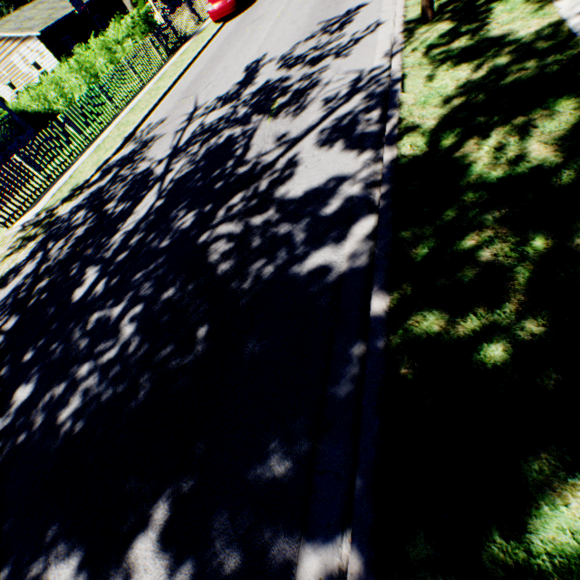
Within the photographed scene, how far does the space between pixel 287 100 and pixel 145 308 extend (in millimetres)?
5177

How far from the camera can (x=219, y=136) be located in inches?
261

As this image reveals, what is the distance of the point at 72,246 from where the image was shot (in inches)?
262

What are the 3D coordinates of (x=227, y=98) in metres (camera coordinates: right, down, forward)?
(-1.73, -5.28, 7.99)

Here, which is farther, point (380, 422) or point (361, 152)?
point (361, 152)

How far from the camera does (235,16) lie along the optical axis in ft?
50.1

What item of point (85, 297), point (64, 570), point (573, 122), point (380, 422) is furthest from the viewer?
point (85, 297)

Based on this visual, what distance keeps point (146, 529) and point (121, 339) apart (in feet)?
7.62

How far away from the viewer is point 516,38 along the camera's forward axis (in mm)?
3842

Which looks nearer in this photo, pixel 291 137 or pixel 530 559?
pixel 530 559

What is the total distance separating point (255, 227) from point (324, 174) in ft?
4.13

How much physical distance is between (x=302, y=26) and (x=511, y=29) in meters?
7.05

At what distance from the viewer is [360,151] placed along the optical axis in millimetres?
4102

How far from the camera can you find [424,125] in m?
3.64

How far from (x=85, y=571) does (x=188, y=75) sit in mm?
14924

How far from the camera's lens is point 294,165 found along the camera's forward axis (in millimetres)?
4625

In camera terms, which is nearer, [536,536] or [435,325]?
[536,536]

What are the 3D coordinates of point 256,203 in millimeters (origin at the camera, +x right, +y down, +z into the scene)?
(-509, -1331, 4461)

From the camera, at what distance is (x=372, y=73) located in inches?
207

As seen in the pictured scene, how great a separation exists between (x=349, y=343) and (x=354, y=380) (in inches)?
13.2

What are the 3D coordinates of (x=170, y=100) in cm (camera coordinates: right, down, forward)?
(-444, -708, 1081)

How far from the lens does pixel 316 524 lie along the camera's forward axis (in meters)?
1.97

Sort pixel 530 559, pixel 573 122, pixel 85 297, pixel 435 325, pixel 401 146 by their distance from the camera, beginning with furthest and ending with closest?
pixel 85 297
pixel 401 146
pixel 573 122
pixel 435 325
pixel 530 559
